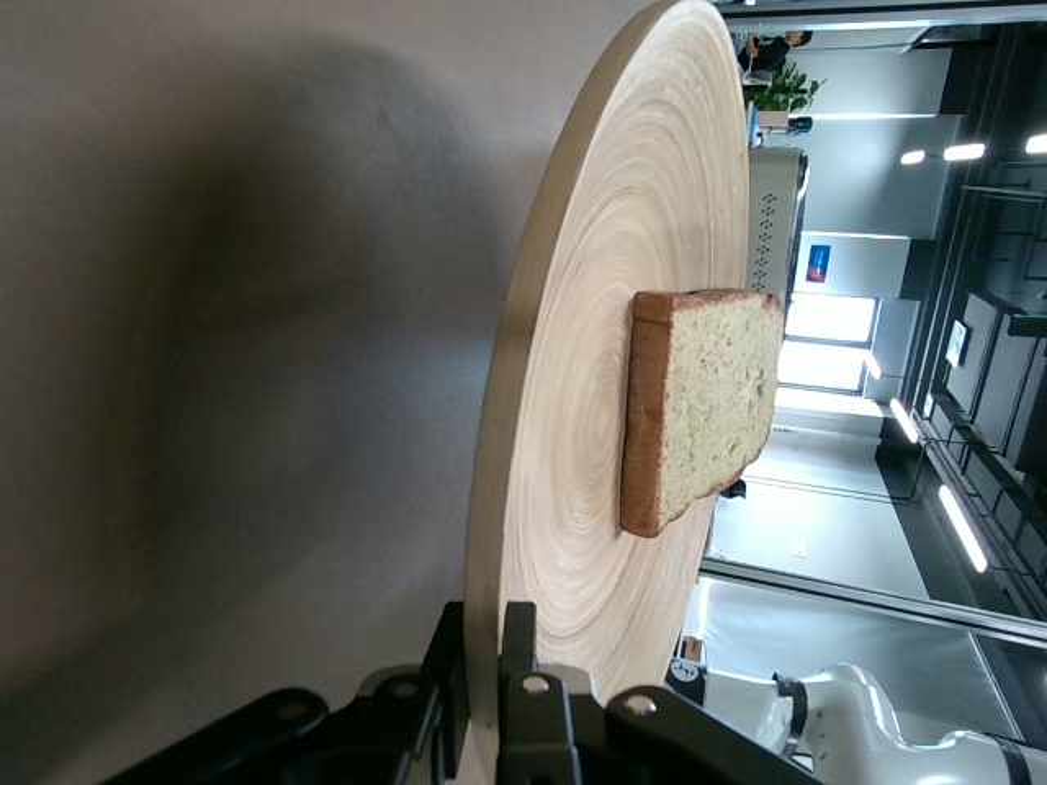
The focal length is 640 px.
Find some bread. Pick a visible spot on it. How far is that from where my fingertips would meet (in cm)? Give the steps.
Where the fingertips would meet: pixel (488, 639), depth ≈ 16.4 cm
Bread: pixel (704, 352), depth ≈ 27.5 cm
Forward = object depth − fingertip depth = 27.5 − 16.4 = 11.1 cm
Right of the fingertips ≈ 8.6 cm
Down from the fingertips ≈ -8.3 cm
Distance = √(forward² + right² + down²) = √(11.1² + 8.6² + (-8.3)²) = 16.3 cm
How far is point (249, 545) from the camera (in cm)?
19.1
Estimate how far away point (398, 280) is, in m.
0.254
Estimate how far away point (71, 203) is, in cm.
13.0
